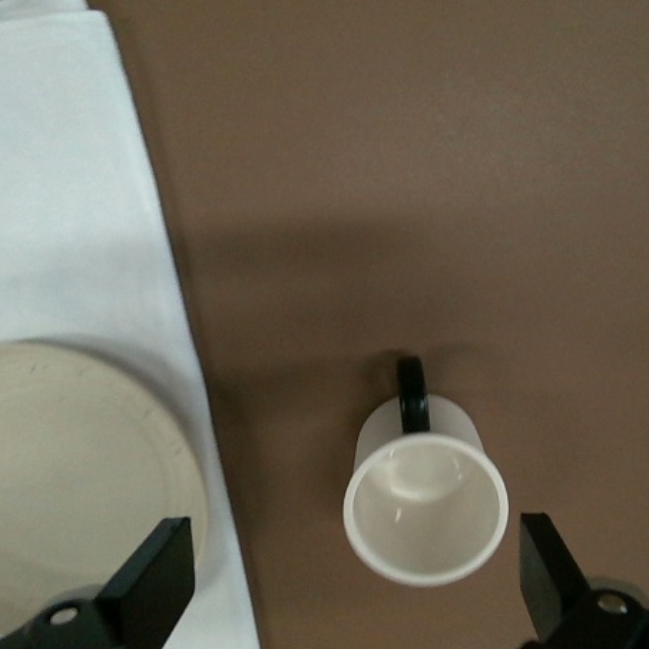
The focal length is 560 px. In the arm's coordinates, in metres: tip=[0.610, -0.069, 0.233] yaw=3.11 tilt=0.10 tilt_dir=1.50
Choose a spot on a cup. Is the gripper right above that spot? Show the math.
Cup: pixel (426, 496)
Where the gripper would land: (375, 339)
Gap right in the image: about 0.035 m
Gap up in the image: about -0.115 m
Image right, in the arm's axes = (cos(yaw), sin(yaw)) = (cos(3.11), sin(3.11)) = (-1.000, 0.032)
Image up, in the arm's axes = (-sin(yaw), cos(yaw)) = (-0.032, -1.000)
Move = gap right * image right + gap up * image up = 0.035 * (-1.000, 0.032) + (-0.115) * (-0.032, -1.000) = (-0.031, 0.116) m
Goal = tip + move = (0.610, -0.069) + (-0.031, 0.116) = (0.579, 0.047) m
Length of the move = sqrt((-0.031)^2 + 0.116^2) = 0.120 m
Lined up (within 0.02 m)? 0.120 >= 0.02, so no
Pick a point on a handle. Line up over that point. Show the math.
Handle: pixel (410, 377)
Where the gripper would land: (375, 339)
Gap right in the image: about 0.023 m
Gap up in the image: about -0.016 m
Image right, in the arm's axes = (cos(yaw), sin(yaw)) = (cos(3.11), sin(3.11)) = (-1.000, 0.032)
Image up, in the arm's axes = (-sin(yaw), cos(yaw)) = (-0.032, -1.000)
Move = gap right * image right + gap up * image up = 0.023 * (-1.000, 0.032) + (-0.016) * (-0.032, -1.000) = (-0.022, 0.017) m
Goal = tip + move = (0.610, -0.069) + (-0.022, 0.017) = (0.588, -0.052) m
Length of the move = sqrt((-0.022)^2 + 0.017^2) = 0.028 m
Lined up already (within 0.02 m)? 0.028 >= 0.02, so no
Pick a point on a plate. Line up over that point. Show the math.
Plate: pixel (60, 460)
Where the gripper would land: (375, 339)
Gap right in the image: about -0.224 m
Gap up in the image: about -0.085 m
Image right, in the arm's axes = (cos(yaw), sin(yaw)) = (cos(3.11), sin(3.11)) = (-1.000, 0.032)
Image up, in the arm's axes = (-sin(yaw), cos(yaw)) = (-0.032, -1.000)
Move = gap right * image right + gap up * image up = -0.224 * (-1.000, 0.032) + (-0.085) * (-0.032, -1.000) = (0.227, 0.078) m
Goal = tip + move = (0.610, -0.069) + (0.227, 0.078) = (0.837, 0.009) m
Length of the move = sqrt(0.227^2 + 0.078^2) = 0.240 m
Lined up already (within 0.02 m)? 0.240 >= 0.02, so no
